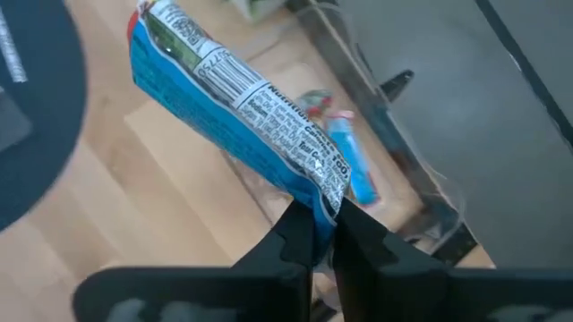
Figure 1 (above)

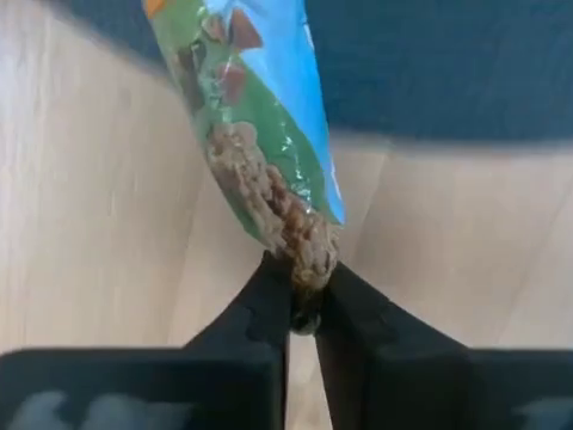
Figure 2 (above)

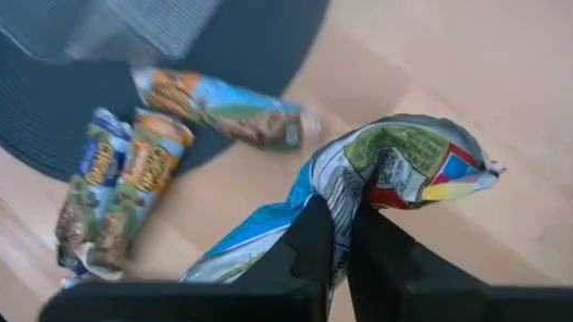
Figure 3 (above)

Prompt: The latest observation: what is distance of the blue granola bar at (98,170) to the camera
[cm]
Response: 26.2

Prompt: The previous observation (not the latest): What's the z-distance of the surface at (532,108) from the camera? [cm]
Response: 9.7

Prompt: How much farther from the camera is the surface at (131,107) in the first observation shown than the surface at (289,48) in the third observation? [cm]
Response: 9.4

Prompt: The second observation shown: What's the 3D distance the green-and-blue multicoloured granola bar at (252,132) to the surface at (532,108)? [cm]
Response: 7.1

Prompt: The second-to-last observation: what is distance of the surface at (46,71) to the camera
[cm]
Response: 10.2

